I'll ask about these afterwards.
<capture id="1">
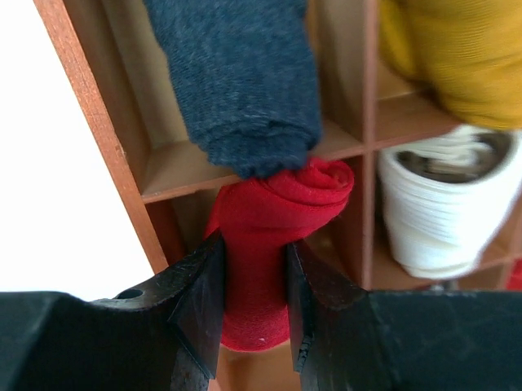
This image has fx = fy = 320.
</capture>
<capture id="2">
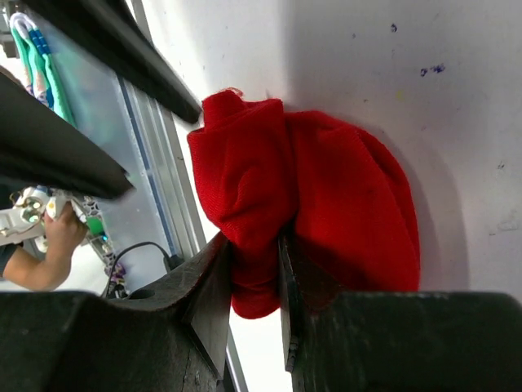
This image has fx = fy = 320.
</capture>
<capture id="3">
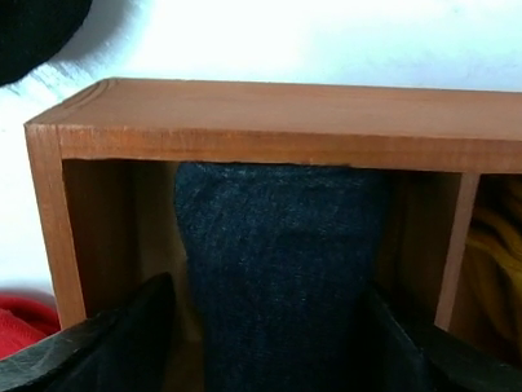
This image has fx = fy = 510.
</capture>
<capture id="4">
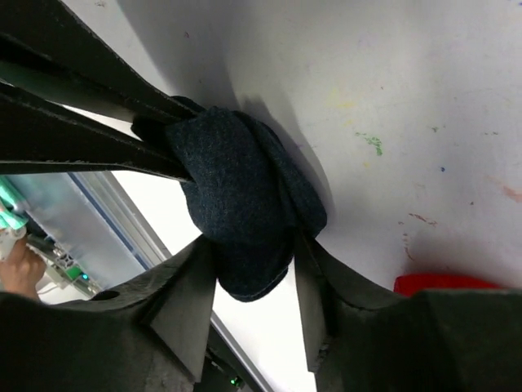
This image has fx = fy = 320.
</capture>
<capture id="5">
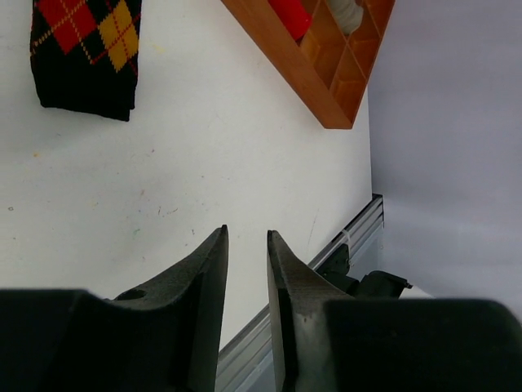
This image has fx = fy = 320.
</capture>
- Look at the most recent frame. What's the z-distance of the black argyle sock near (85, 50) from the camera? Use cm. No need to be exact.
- 25 centimetres
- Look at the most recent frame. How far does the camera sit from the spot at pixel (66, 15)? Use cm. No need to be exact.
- 23 centimetres
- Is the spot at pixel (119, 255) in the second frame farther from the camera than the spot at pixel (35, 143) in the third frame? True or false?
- true
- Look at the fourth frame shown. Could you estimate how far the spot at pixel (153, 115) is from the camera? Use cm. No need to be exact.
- 10 centimetres
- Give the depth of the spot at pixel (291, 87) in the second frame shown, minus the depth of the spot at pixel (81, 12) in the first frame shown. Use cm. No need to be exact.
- 4 centimetres
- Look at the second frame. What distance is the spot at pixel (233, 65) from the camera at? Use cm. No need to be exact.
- 15 centimetres
